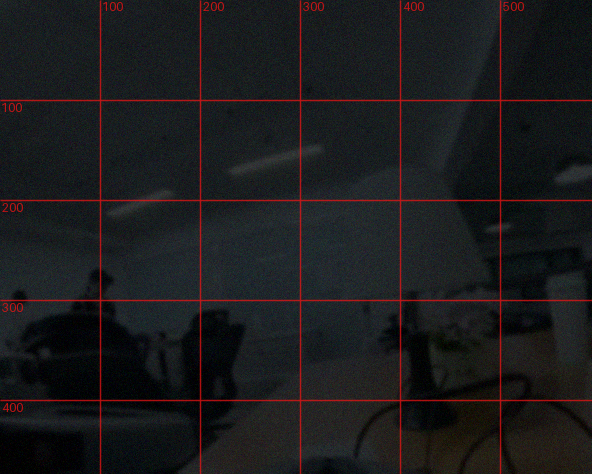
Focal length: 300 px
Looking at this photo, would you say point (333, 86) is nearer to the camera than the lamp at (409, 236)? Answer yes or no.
No
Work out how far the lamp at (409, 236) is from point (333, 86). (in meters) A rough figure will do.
Roughly 3.8 m
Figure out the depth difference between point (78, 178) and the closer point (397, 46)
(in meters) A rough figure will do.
Roughly 1.6 m
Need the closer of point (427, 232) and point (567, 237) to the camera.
Point (427, 232)
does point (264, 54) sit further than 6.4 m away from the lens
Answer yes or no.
No
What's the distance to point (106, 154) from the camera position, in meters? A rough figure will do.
Roughly 4.3 m
